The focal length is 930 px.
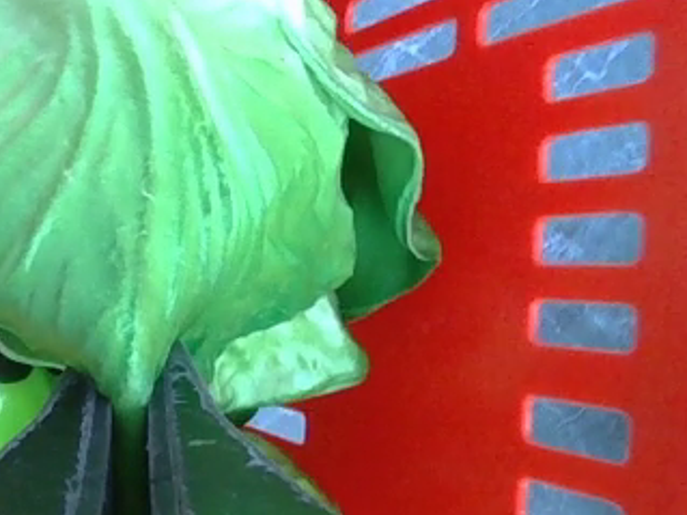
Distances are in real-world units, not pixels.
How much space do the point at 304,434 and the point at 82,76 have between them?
146 millimetres

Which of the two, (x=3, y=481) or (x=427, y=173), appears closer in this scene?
(x=3, y=481)

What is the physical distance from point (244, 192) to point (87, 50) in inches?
1.19

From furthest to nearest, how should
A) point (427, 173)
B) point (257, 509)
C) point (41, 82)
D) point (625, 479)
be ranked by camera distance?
point (427, 173)
point (625, 479)
point (41, 82)
point (257, 509)

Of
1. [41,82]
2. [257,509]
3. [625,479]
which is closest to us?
[257,509]

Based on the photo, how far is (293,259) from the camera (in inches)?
5.98

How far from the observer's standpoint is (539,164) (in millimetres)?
189

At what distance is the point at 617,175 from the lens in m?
0.174

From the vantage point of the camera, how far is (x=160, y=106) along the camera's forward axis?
0.122 m

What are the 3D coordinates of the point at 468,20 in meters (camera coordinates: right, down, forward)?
(0.025, -0.050, 0.207)

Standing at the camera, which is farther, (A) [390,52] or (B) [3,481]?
(A) [390,52]

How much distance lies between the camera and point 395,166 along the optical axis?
0.577 ft

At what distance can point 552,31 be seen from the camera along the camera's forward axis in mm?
188

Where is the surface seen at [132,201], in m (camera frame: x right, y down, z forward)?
(-0.028, -0.007, 0.121)

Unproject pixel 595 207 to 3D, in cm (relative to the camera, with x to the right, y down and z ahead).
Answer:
(4.3, -0.9, 17.8)

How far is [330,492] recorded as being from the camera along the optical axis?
0.776 ft

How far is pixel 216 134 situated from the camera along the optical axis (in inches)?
5.05

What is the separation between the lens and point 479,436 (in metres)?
0.197

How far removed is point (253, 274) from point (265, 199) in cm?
1.2

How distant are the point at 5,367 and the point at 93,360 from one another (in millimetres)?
70

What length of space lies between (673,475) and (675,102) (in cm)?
6.0

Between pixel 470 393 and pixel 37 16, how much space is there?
0.120m
